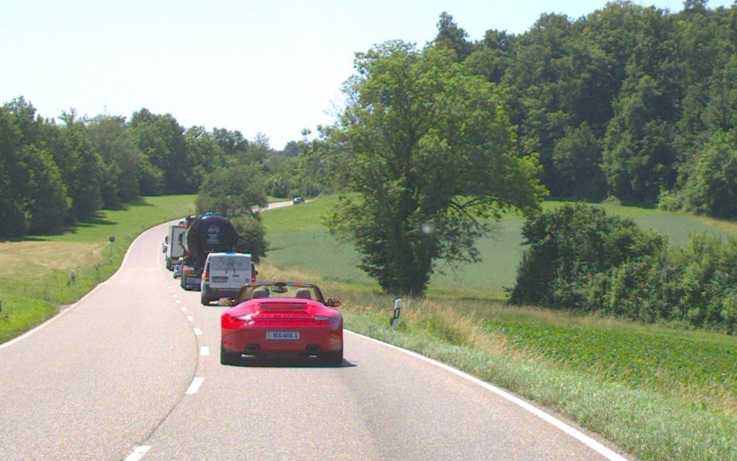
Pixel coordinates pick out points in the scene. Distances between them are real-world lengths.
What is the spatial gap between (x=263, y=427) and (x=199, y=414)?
2.18 m

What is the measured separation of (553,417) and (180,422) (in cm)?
382

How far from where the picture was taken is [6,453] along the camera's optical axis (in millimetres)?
18517

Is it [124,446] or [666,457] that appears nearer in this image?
[666,457]

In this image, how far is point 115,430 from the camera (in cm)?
2107

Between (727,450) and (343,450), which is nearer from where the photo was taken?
(727,450)

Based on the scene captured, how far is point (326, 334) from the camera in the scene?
33355 mm

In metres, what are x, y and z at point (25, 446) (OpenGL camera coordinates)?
(-2.86, -1.79, -19.27)

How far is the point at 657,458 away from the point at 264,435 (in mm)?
3939

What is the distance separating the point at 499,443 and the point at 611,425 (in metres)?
1.85

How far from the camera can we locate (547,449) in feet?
61.9

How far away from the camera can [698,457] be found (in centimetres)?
1748

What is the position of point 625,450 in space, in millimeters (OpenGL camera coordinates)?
(2114, -1798, -18910)

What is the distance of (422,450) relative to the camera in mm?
18758

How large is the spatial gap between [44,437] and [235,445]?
1.85m

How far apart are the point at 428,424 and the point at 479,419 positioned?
744 mm

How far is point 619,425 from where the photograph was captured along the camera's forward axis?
20.8 metres

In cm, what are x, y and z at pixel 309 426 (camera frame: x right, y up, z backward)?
(-54, -180, -2126)

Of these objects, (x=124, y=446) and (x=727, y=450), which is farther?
(x=124, y=446)

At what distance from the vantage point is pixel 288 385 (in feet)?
94.9

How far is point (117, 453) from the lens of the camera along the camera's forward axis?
724 inches
